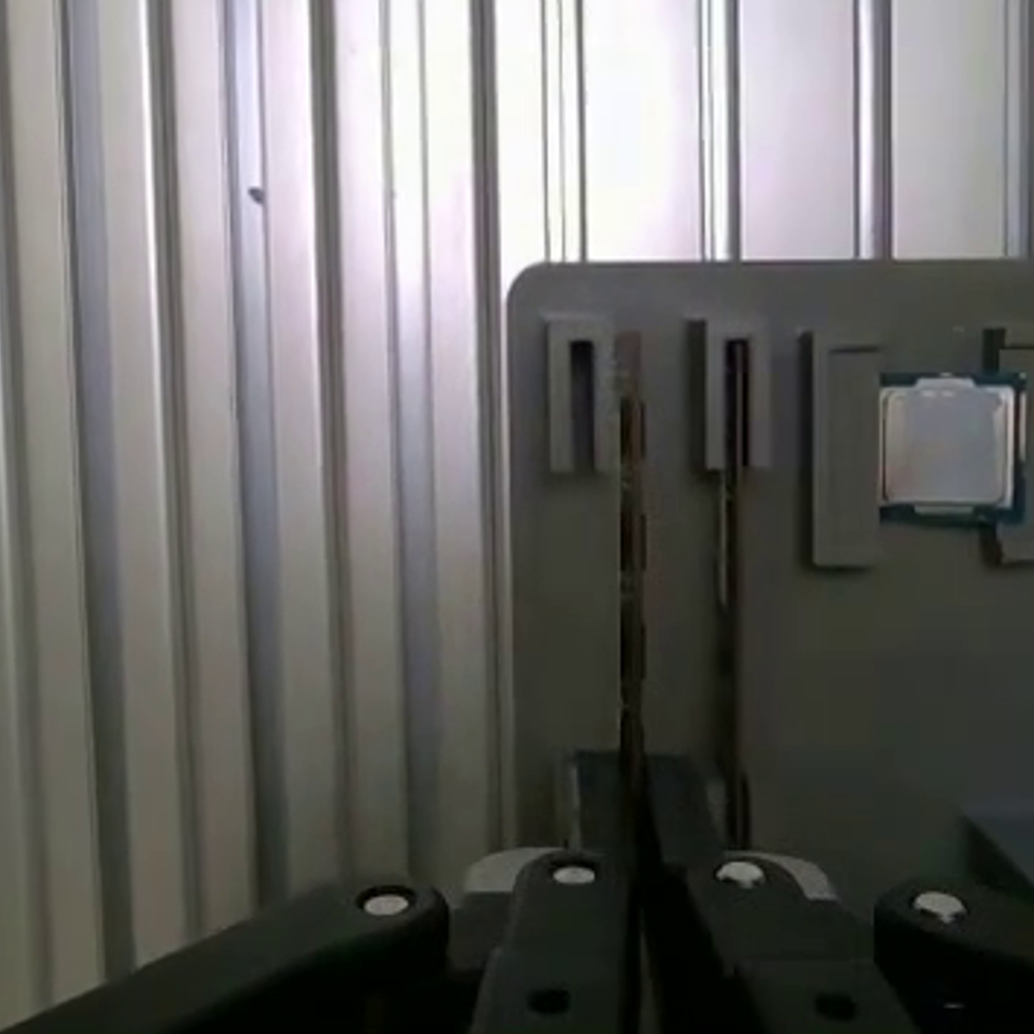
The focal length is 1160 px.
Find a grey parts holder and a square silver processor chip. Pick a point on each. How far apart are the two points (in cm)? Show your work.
Grey parts holder: at (939, 674), depth ≈ 29.1 cm
Square silver processor chip: at (950, 441), depth ≈ 27.9 cm
Gap across the image ≈ 5.9 cm
Depth gap = 29.1 − 27.9 = 1.2 cm
Straight-line distance = √(gap across the image² + depth gap²) = √(5.9² + 1.2²) = 6.0 cm
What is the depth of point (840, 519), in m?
0.28
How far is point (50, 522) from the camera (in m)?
0.29
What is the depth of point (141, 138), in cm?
28.3
